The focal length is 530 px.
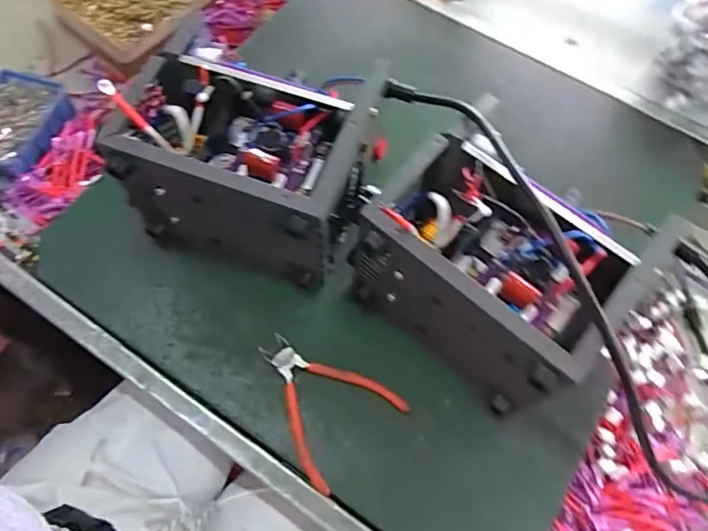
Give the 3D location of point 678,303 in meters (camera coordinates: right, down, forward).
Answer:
(0.402, 0.048, 0.654)

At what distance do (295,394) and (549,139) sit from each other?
0.464 metres

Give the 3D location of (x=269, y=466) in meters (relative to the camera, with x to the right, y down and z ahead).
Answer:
(-0.078, 0.185, 0.487)

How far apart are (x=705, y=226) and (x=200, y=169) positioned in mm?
635

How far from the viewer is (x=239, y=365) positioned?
521 mm

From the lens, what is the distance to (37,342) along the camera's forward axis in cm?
108.4

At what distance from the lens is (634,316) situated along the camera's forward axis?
60.8 cm

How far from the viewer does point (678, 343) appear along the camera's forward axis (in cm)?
62.8

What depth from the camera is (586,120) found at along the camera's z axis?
681mm

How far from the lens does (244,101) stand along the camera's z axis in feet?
1.646

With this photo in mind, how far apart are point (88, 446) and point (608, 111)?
2.409 feet

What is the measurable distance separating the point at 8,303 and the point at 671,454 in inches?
44.77

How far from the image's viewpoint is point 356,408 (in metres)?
0.513

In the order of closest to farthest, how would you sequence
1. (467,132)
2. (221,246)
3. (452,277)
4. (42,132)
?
(452,277), (467,132), (221,246), (42,132)

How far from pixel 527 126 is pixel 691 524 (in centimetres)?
48.4

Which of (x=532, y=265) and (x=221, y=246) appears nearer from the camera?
(x=532, y=265)

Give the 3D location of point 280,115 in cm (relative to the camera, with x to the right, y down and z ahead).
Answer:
(-6.6, -13.5, 47.3)

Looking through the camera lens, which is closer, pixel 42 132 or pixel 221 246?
pixel 221 246

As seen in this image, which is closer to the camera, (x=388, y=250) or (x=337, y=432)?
(x=388, y=250)

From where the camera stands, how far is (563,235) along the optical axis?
42.5cm

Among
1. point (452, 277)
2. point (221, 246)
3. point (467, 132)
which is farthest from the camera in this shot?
point (221, 246)

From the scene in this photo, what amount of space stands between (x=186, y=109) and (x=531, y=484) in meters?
0.467

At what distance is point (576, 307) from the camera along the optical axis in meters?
0.436
